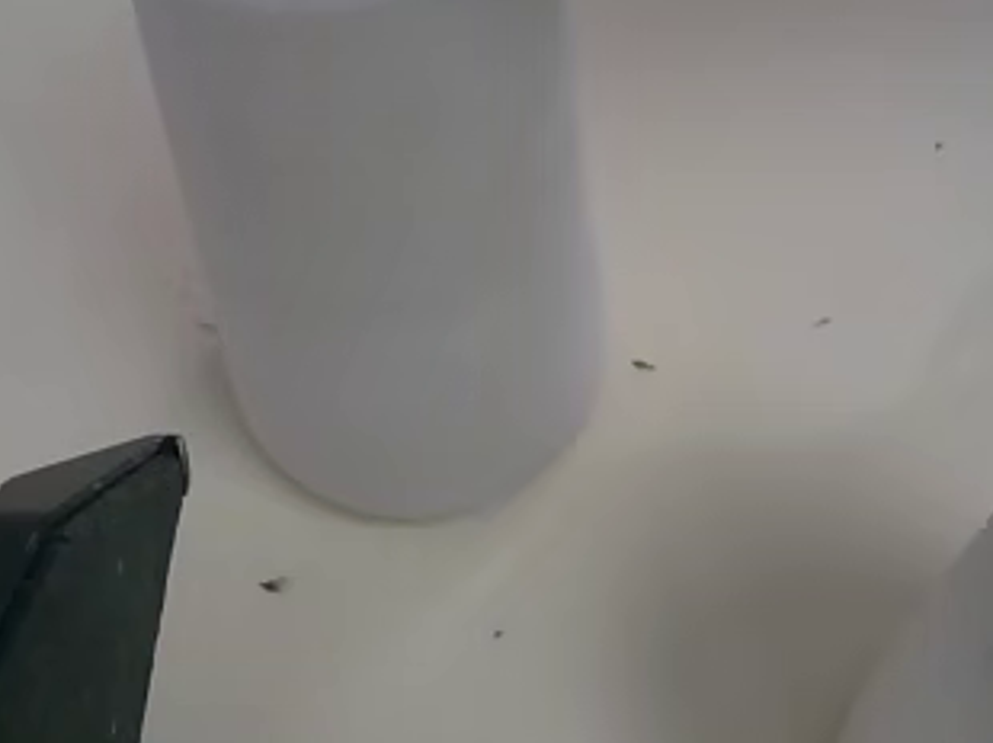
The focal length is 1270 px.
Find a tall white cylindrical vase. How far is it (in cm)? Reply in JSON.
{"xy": [369, 120], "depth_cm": 16.6}
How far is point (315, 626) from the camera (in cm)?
26.2
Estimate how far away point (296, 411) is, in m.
0.228
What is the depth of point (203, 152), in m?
0.177
